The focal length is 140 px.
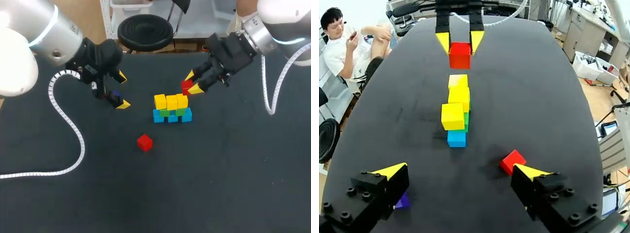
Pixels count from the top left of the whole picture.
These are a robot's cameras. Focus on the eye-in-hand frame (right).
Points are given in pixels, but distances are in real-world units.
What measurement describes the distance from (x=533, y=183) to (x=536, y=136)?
8.87 inches

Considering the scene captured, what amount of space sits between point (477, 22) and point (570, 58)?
2.087m

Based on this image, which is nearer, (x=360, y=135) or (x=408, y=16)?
(x=360, y=135)

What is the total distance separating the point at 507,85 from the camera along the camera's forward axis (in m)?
0.349

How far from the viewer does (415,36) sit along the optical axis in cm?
52.0

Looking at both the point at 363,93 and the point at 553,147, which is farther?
the point at 363,93

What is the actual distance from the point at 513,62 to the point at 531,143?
0.251 metres

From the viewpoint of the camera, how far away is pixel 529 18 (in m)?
2.214

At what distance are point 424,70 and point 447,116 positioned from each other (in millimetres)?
250

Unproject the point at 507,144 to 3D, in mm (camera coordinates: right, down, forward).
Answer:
(65, 54, 269)

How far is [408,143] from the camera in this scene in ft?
0.886

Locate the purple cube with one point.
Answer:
(402, 202)

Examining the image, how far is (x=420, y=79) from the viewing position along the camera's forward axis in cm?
36.7

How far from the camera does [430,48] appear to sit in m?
0.452

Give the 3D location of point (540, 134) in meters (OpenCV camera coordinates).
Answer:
(0.140, 0.038, 0.279)

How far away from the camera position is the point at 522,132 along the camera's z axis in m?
0.282

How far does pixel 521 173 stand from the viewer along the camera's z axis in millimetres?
89

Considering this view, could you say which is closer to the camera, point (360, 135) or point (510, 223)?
point (510, 223)
